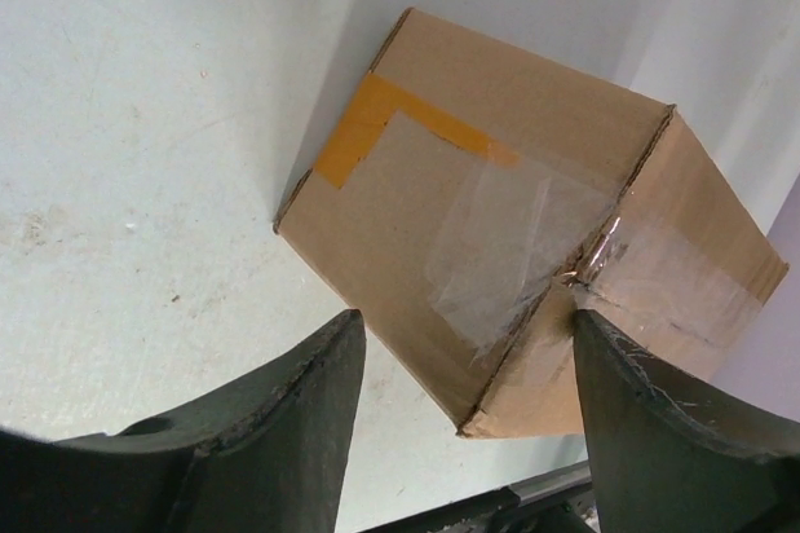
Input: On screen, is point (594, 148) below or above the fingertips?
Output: above
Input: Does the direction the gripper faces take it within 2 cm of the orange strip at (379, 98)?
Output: no
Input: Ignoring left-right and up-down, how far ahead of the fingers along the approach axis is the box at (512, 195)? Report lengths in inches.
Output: 1.3 in
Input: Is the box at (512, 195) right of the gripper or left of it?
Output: right
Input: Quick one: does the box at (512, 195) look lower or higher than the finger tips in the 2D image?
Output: higher
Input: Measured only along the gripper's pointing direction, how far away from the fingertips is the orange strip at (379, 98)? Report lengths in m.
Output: 0.091 m
